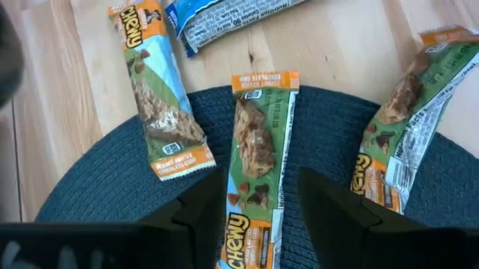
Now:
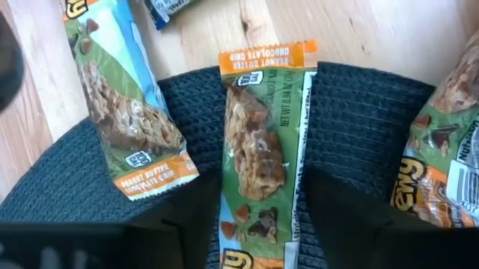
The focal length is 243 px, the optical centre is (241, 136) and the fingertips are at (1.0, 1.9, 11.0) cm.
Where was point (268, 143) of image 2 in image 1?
[263, 138]
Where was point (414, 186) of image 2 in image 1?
[363, 172]
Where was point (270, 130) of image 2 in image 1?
[265, 130]
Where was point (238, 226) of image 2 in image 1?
[240, 197]
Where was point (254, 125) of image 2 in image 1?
[254, 126]
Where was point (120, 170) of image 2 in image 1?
[157, 156]
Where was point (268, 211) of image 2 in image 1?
[262, 186]
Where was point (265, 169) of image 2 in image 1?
[260, 156]
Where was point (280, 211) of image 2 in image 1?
[270, 187]
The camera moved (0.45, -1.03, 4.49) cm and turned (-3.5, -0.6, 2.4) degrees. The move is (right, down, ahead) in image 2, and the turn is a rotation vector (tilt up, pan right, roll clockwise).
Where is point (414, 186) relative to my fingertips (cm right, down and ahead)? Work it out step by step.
In image 1: (363, 172)
Lens distortion: small
With the camera's turn undone = (363, 172) rotated by (3.5, 0.6, -2.4) degrees = (366, 152)
Disparity in x = 366 − 414 = -48 px
Pixels from centre = 366 − 241 = 125 px
Depth = (focal length × move right − pixels from centre × move ahead) ÷ disparity = (243 × 0.45 − 125 × 4.49) ÷ (-48) = (109.35 − 561.25) ÷ (-48) = -451.9 ÷ (-48) = 9.4 cm
Right of the camera = (x − centre x) × depth ÷ focal length = (414 − 241) × 9.4 ÷ 243 = 6.7 cm
Down from the camera = (y − centre y) × depth ÷ focal length = (186 − 136) × 9.4 ÷ 243 = 1.9 cm
From the fingertips = (right, down, depth) − fingertips = (6.7, 1.9, 9.4) − (1.0, 1.9, 11.0) = (5.7, 0.0, -1.6) cm
Is that point where the fingertips would close? no
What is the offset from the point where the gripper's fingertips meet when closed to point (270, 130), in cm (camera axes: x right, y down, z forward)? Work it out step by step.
In image 1: (265, 130)
Lens distortion: small
With the camera's turn undone = (265, 130) rotated by (3.5, 0.6, -2.4) degrees = (267, 114)
Disparity in y = 114 − 130 = -16 px
Pixels from centre = 114 − 136 = -22 px
Depth = (focal length × move down − pixels from centre × move ahead) ÷ disparity = (243 × (-1.03) − (-22) × 4.49) ÷ (-16) = (-250.29 − (-98.78)) ÷ (-16) = -151.51 ÷ (-16) = 9.5 cm
Right of the camera = (x − centre x) × depth ÷ focal length = (270 − 241) × 9.5 ÷ 243 = 1.1 cm
Down from the camera = (y − centre y) × depth ÷ focal length = (130 − 136) × 9.5 ÷ 243 = -0.2 cm
From the fingertips = (right, down, depth) − fingertips = (1.1, -0.2, 9.5) − (1.0, 1.9, 11.0) = (0.1, -2.1, -1.5) cm
Is that point where the fingertips would close? no
